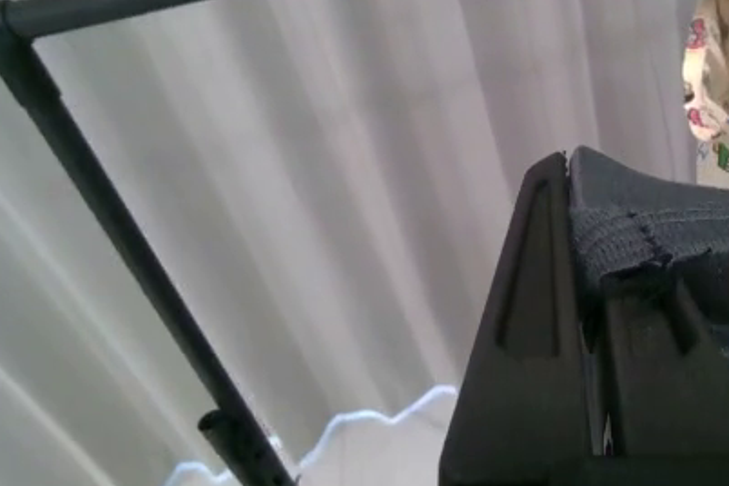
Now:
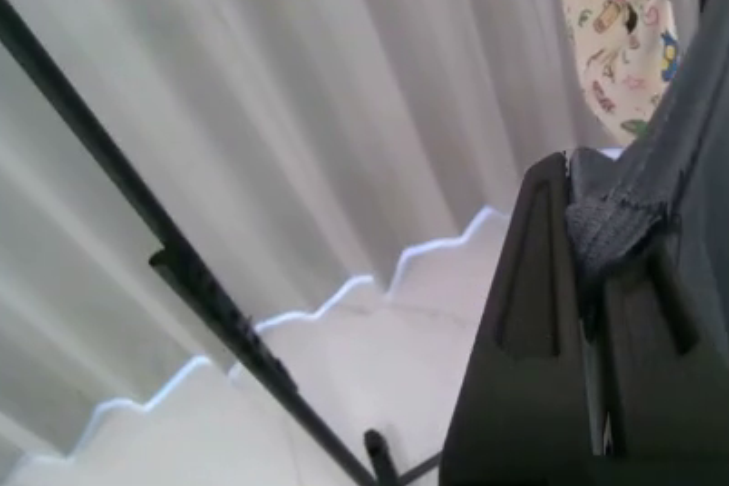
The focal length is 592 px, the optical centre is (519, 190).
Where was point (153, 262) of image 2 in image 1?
[203, 425]
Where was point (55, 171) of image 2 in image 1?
[179, 247]
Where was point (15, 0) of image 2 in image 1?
[176, 95]
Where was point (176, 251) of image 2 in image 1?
[228, 414]
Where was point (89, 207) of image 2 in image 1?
[202, 283]
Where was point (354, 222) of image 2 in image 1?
[446, 333]
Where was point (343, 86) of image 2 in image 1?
[457, 199]
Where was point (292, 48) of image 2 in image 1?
[413, 158]
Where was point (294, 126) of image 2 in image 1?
[403, 232]
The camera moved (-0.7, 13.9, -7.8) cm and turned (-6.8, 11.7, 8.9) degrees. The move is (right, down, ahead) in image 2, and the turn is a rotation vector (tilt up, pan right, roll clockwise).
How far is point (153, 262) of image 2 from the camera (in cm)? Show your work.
In image 1: (203, 425)
Lens distortion: small
Without the rotation = (203, 425) rotated by (6.8, -11.7, -8.9) degrees = (88, 432)
Parallax in y = 432 − 262 = 170 px
Pixels from centre = 432 − 190 = 242 px
Depth = (focal length × move down − pixels from centre × move ahead) ÷ parallax = (592 × 13.9 − 242 × (-7.8)) ÷ 170 = (8228.8 − (-1887.6)) ÷ 170 = 10116.4 ÷ 170 = 59.5 cm
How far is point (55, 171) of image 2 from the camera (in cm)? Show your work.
In image 1: (179, 247)
Lens distortion: too large to triangulate
Estimated depth ≈ 107.8 cm
